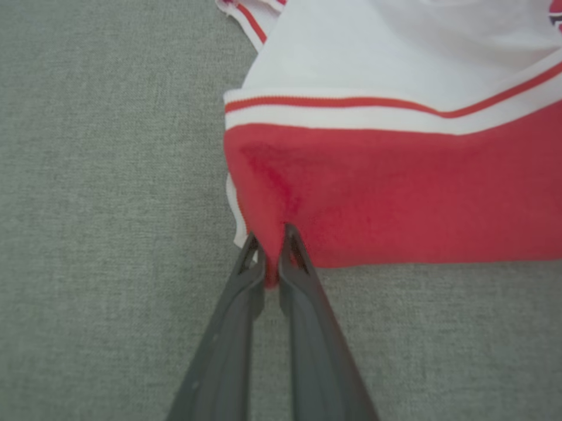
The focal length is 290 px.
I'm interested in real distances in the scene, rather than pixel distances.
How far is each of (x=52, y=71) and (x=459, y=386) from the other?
0.716 feet

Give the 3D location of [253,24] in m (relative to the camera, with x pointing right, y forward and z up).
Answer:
(-0.013, 0.136, 0.092)

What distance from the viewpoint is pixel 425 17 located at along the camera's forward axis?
12.4 centimetres

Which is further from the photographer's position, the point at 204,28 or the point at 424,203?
the point at 204,28

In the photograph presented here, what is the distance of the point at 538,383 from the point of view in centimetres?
9.7

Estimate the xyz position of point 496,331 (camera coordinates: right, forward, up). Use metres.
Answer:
(0.075, 0.100, -0.042)

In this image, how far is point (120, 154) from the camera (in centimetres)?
11.5

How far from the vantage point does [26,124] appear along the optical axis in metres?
0.122

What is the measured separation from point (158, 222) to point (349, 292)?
0.245 ft

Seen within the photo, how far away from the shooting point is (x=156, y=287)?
0.331 feet

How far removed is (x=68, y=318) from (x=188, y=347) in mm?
45

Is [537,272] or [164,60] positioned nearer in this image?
[537,272]

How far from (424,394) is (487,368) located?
24 mm

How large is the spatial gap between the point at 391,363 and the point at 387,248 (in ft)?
0.126

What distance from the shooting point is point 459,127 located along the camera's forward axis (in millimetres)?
111

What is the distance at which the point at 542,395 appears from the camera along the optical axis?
3.80 inches

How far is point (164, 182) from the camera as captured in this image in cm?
11.2

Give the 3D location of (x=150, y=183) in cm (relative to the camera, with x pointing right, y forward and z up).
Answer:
(-5.2, 11.1, 1.1)

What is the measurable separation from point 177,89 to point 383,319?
0.416ft

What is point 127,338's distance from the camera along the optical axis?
0.318ft
